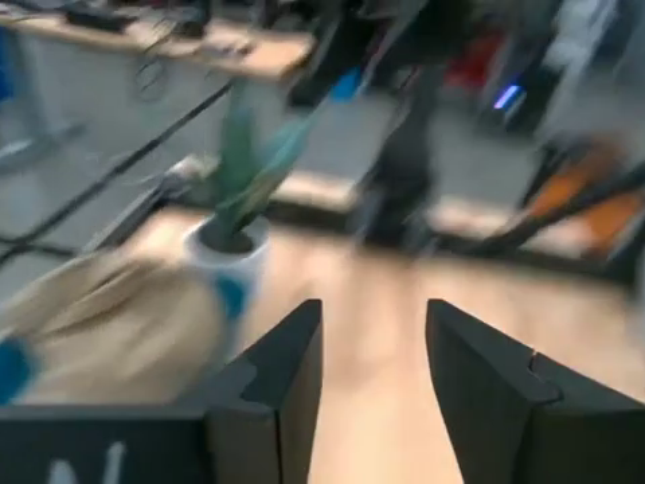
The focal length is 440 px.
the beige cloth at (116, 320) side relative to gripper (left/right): Left.
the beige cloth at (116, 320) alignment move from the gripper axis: Left by 20.5 centimeters; down by 13.5 centimeters.
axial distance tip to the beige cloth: 23.8 centimeters.
